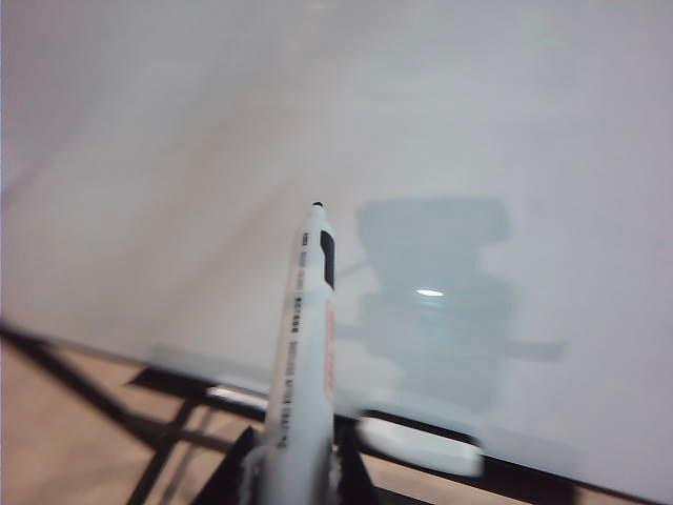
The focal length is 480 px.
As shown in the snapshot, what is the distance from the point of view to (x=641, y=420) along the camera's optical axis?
0.384 m

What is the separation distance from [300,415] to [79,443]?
1.686 m

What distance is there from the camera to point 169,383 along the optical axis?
2.292 feet

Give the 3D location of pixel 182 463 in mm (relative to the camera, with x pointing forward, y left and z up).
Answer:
(1348, 449, -596)

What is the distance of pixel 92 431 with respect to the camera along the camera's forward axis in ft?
4.900

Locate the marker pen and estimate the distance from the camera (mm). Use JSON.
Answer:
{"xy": [306, 337], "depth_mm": 121}

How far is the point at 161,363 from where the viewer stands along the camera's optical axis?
69.4cm

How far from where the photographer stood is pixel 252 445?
0.292ft

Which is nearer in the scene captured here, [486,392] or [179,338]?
[486,392]

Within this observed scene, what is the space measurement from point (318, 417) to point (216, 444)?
40.73 inches

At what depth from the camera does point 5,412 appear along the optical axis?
5.333 feet

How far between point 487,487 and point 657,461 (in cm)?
17.9

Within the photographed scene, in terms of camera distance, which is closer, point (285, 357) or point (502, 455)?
point (285, 357)

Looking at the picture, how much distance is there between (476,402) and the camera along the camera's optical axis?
0.455 meters

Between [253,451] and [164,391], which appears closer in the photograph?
[253,451]

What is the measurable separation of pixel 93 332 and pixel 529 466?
59.8 centimetres

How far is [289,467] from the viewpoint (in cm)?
9.2

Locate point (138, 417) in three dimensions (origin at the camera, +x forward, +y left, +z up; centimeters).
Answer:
(113.0, 48.0, -39.0)
